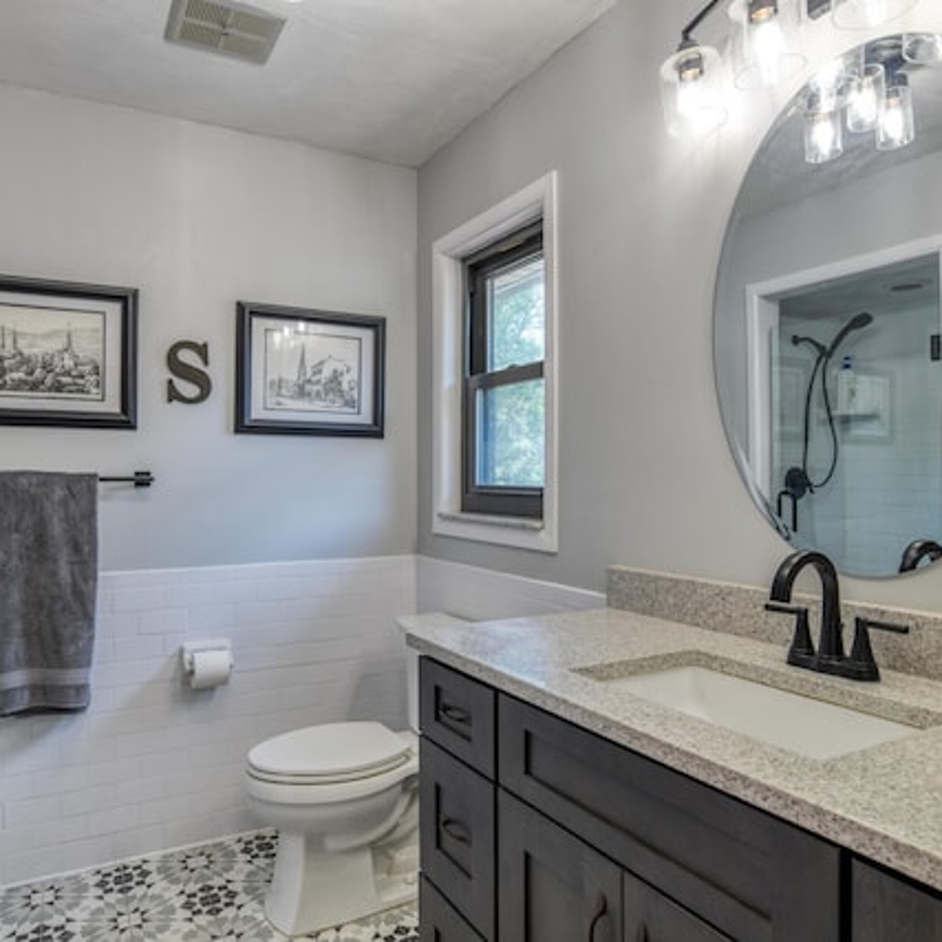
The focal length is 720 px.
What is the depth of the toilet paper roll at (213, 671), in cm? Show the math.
Opposite edges: (189, 668), (232, 668)
Actual size ≈ 13.7 cm
Size in pixels = 232 − 189 = 43 px
Depth = focal length × actual size ÷ size in pixels = 720 × 13.7 ÷ 43 = 229.4 cm
